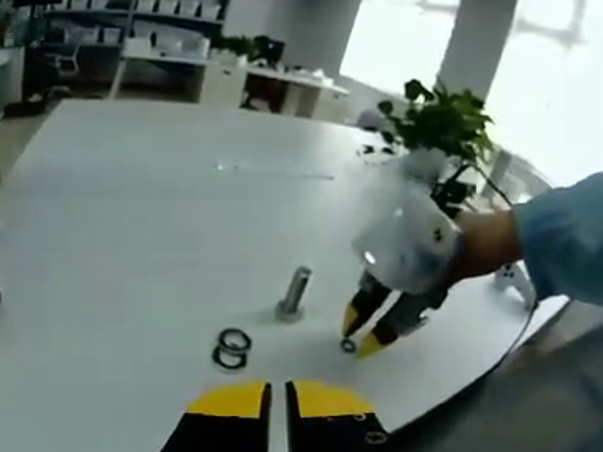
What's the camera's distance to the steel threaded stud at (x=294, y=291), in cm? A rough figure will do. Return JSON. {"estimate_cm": 38}
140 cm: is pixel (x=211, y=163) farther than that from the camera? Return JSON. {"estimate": false}
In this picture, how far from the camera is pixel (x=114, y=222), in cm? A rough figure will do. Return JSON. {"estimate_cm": 45}
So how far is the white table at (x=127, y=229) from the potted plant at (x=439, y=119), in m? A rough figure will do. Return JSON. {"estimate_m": 1.02}
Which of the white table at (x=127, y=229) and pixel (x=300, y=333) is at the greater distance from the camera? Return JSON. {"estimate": "white table at (x=127, y=229)"}
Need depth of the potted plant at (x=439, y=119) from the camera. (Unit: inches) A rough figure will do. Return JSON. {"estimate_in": 41}
